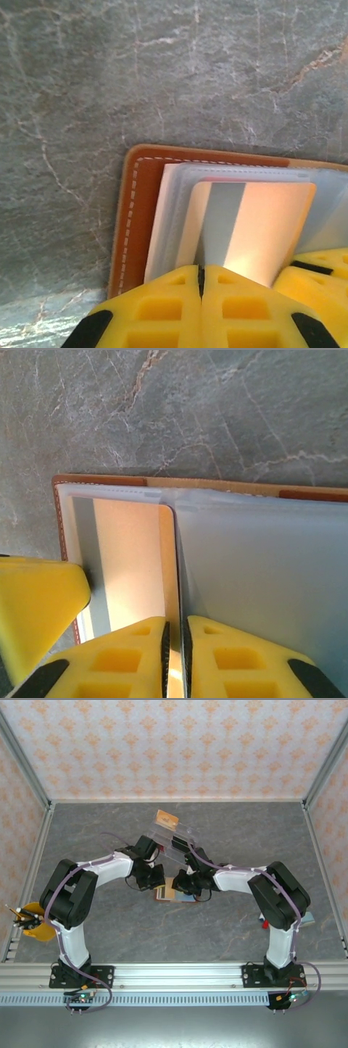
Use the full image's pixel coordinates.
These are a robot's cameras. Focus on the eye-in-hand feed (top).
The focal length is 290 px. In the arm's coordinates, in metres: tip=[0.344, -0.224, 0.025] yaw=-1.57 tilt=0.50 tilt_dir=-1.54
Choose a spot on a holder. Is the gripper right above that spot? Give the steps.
Holder: at (132, 217)
Spot straight below the gripper: (184, 258)
Gap right in the picture ≈ -0.017 m
Gap up in the picture ≈ 0.025 m
Picture right, in the arm's axes = (cos(yaw), sin(yaw)) = (cos(-1.57), sin(-1.57)) = (0.001, -1.000)
Picture up, in the arm's axes = (-sin(yaw), cos(yaw)) = (1.000, 0.001)
Move = gap right × picture right + gap up × picture up = -0.017 × (0.001, -1.000) + 0.025 × (1.000, 0.001) = (0.025, 0.017) m
New position = tip + move = (0.344, -0.224) + (0.025, 0.017) = (0.369, -0.207) m
Length of the move = √(0.025² + 0.017²) = 0.030 m
Lined up (within 0.02 m)? 0.030 ≥ 0.02, so no
